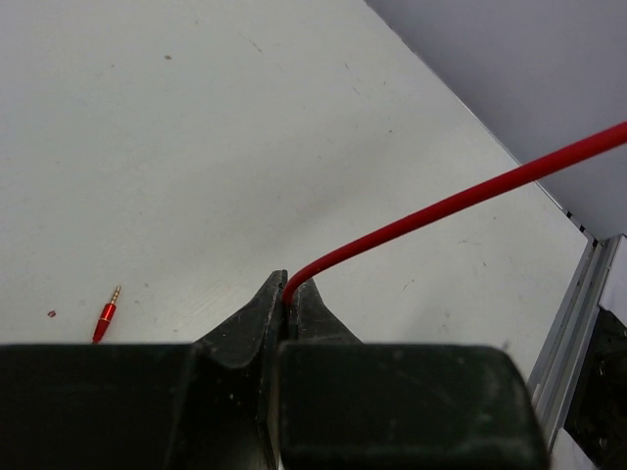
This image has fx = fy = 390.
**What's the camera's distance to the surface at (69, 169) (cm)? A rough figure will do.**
approximately 29 centimeters

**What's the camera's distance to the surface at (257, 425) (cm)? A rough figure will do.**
approximately 7 centimeters

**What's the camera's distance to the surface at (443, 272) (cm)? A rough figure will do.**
approximately 41 centimeters

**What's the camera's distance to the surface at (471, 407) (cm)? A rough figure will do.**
approximately 3 centimeters

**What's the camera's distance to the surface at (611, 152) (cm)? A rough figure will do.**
approximately 56 centimeters

